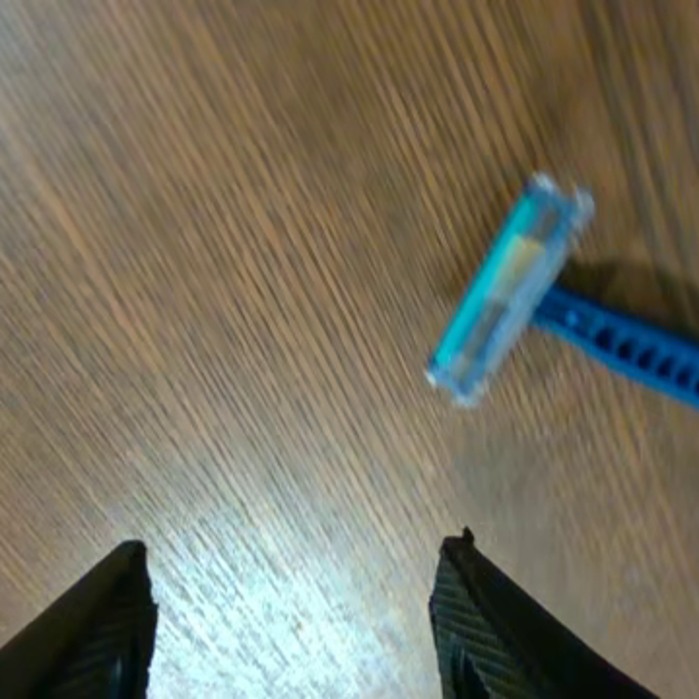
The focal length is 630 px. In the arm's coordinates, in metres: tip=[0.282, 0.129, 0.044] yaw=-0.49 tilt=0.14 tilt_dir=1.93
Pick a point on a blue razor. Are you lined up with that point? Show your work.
Blue razor: at (515, 294)
Where the gripper would land: (319, 412)
Offset right in the picture ≈ 0.036 m
Offset up in the picture ≈ 0.035 m
Picture right, in the arm's axes = (cos(yaw), sin(yaw)) = (cos(-0.49), sin(-0.49)) = (0.882, -0.471)
Picture up, in the arm's axes = (-sin(yaw), cos(yaw)) = (0.471, 0.882)
Move = offset right × picture right + offset up × picture up = 0.036 × (0.882, -0.471) + 0.035 × (0.471, 0.882) = (0.048, 0.014) m
Goal = tip + move = (0.282, 0.129) + (0.048, 0.014) = (0.330, 0.143) m
Distance to move = √(0.048² + 0.014²) = 0.050 m
Lined up (within 0.02 m)? 0.050 ≥ 0.02, so no
